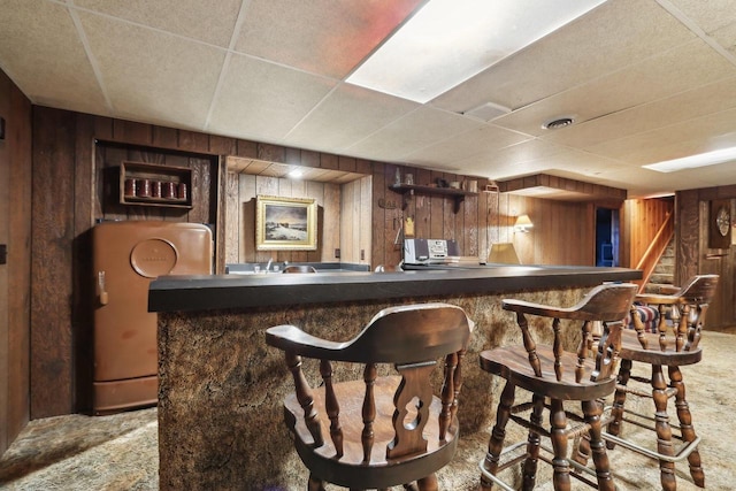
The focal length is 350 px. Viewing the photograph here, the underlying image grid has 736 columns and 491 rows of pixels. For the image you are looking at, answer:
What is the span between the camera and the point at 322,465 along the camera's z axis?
0.82 metres

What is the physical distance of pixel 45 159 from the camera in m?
2.62

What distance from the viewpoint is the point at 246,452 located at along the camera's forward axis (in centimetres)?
118

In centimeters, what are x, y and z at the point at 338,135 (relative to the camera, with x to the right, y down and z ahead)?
(-27, -103, 329)

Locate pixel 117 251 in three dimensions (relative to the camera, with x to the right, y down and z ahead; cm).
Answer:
(-188, 4, 264)

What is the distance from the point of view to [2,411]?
2074 millimetres

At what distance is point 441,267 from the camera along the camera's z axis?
3027mm

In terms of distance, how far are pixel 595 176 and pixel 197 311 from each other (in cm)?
553

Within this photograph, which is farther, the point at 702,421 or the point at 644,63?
the point at 702,421

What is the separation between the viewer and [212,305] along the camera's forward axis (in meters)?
0.99

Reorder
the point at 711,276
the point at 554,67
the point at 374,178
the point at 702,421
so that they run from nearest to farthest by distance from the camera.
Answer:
the point at 711,276 → the point at 554,67 → the point at 702,421 → the point at 374,178

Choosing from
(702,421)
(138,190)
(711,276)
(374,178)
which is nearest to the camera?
(711,276)

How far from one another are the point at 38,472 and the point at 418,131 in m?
3.40

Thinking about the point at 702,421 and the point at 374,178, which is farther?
the point at 374,178

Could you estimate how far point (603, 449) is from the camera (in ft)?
4.14

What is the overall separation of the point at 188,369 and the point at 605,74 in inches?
103

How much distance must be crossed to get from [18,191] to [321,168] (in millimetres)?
2459

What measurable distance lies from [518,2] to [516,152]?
2526 mm

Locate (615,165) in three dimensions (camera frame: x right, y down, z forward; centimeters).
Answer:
(302, -98, 429)

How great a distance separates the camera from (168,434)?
1057 millimetres

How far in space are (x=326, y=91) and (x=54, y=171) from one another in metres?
2.14

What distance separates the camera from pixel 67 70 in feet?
6.97

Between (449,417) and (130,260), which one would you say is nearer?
(449,417)
